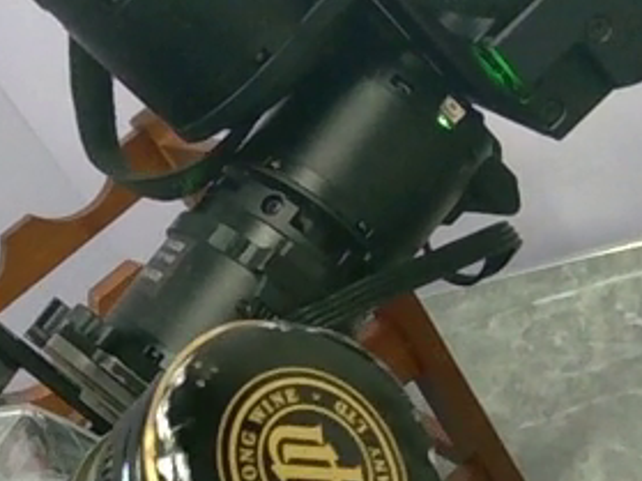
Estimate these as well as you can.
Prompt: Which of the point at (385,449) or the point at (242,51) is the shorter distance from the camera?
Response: the point at (385,449)

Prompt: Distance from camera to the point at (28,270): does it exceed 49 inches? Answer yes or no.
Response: no

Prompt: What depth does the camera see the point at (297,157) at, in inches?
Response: about 10.1 inches

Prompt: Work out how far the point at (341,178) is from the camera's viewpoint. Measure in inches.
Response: about 10.1 inches

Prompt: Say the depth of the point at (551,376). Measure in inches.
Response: about 26.5 inches

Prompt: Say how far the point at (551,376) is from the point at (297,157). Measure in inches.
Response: about 18.0 inches

